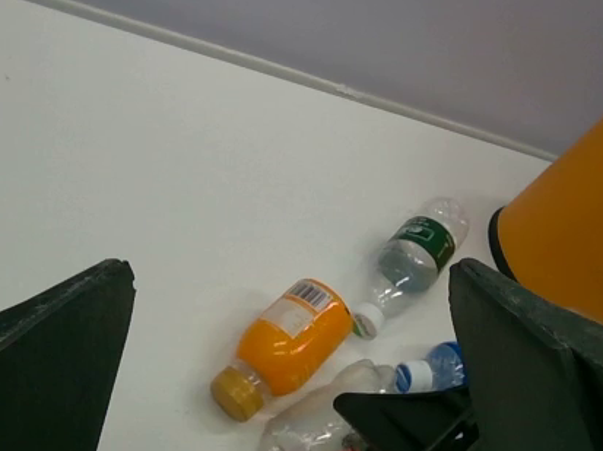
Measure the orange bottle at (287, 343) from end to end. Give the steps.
True size: about 12.2 cm
Edges: (223, 408), (336, 295)
Size in pixels = sqrt((336 - 223)^2 + (408 - 295)^2) = 160 px
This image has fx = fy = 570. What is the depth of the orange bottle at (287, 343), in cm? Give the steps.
Depth = focal length * true size / size in pixels = 570 * 12.2 / 160 = 43.5 cm
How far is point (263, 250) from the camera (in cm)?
55.3
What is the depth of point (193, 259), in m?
0.510
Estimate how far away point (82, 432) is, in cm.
11.6
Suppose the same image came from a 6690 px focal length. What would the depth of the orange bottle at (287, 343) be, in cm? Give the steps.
Depth = focal length * true size / size in pixels = 6690 * 12.2 / 160 = 510.1 cm
